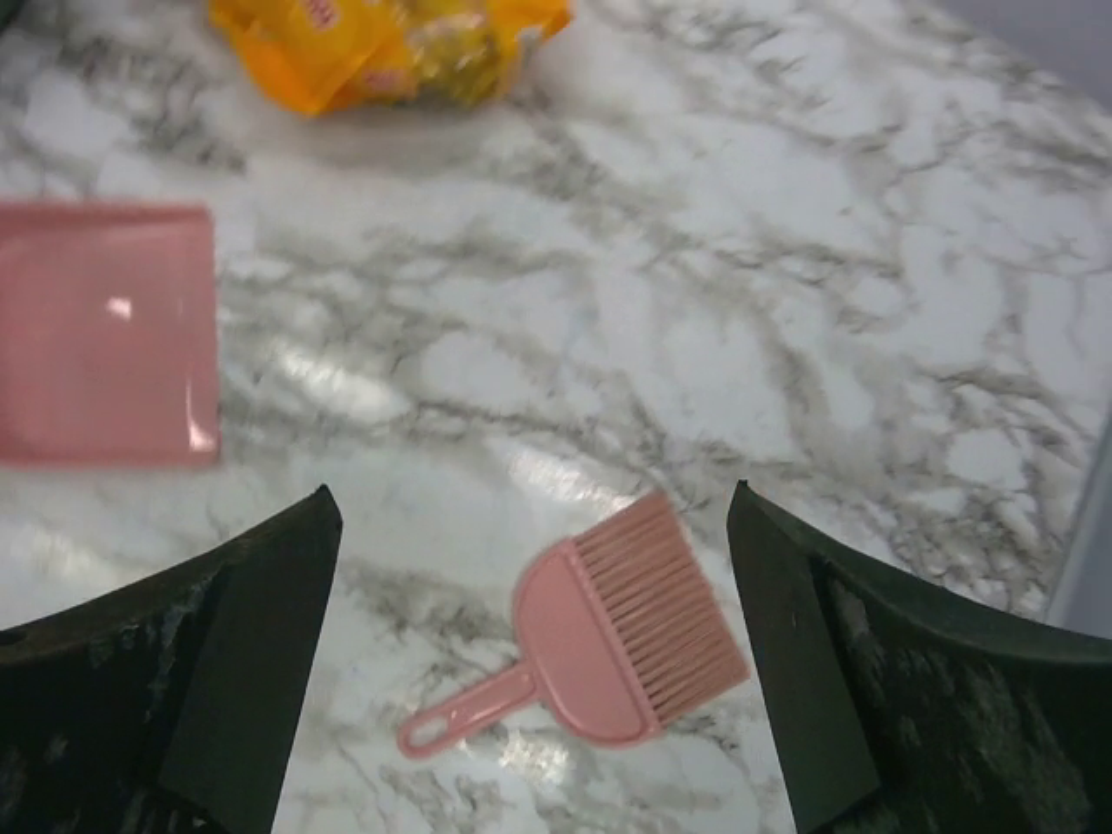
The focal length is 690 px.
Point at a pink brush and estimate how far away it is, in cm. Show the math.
Position in the image: (628, 643)
Edge pixels: (402, 748), (707, 586)
Apparent span = sqrt((707 - 402)**2 + (748 - 586)**2) = 345 px
True span ~ 19.3 cm
Depth = focal length * true span / apparent span = 690 * 19.3 / 345 = 38.6 cm
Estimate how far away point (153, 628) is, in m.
0.080
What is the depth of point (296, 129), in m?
0.394
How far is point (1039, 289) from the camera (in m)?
0.453
